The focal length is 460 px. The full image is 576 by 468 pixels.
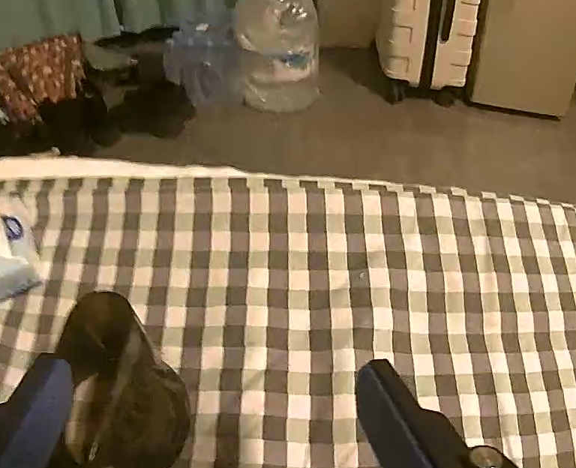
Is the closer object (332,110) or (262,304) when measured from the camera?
(262,304)

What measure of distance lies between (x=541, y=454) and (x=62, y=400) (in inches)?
7.11

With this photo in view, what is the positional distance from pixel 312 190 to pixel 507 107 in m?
1.444

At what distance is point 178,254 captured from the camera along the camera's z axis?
0.704ft

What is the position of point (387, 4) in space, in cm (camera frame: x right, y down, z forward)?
(32.3, -69.0, 126.8)

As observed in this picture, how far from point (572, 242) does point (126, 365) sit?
224 mm

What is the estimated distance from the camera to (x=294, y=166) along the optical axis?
47.05 inches

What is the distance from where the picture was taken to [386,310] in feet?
0.651

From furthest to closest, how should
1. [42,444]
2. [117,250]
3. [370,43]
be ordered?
1. [370,43]
2. [117,250]
3. [42,444]

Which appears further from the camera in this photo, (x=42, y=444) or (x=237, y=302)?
(x=237, y=302)

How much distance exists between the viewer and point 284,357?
0.186 m

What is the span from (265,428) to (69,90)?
142.7 centimetres

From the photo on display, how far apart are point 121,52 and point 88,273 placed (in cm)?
170.4

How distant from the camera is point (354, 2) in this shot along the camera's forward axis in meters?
1.558

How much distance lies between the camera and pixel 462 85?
135.7 centimetres

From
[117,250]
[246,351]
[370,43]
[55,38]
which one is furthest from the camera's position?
[370,43]

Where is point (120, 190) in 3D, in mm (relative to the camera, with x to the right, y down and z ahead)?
(-86, -23, 228)

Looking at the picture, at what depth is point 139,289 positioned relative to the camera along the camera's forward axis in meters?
0.205

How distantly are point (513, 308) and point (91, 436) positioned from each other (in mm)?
185

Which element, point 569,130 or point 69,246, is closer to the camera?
point 69,246

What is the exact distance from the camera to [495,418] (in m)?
0.169

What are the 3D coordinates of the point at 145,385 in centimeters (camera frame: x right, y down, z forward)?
(-4.7, 5.2, 14.5)

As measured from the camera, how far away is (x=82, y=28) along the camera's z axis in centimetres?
156.9
